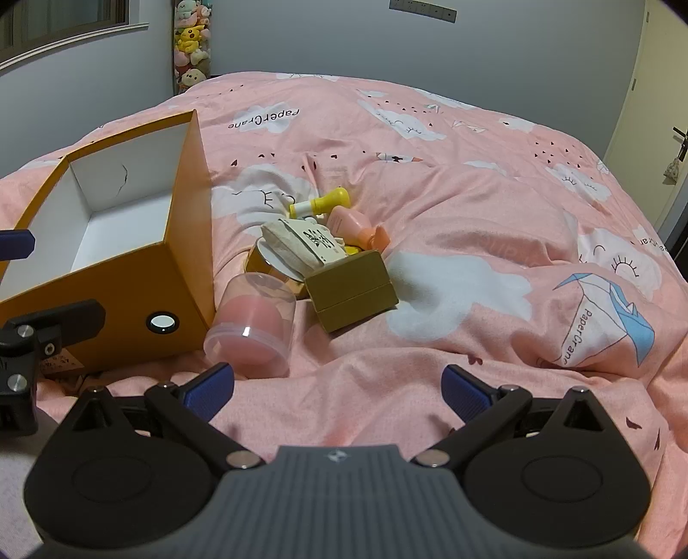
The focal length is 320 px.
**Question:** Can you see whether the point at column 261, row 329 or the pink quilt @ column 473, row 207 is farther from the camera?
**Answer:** the pink quilt @ column 473, row 207

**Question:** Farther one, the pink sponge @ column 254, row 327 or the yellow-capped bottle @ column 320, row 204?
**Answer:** the yellow-capped bottle

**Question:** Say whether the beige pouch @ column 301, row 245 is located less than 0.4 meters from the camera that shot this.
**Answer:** yes

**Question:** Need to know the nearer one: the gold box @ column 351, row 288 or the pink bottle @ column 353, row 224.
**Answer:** the gold box

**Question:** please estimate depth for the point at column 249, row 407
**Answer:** 0.183 meters

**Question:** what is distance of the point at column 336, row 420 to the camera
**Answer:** 0.177 meters

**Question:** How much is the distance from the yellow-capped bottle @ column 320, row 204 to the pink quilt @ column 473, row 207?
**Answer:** 0.194 meters

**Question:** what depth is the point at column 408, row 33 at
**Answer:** 1.495 meters

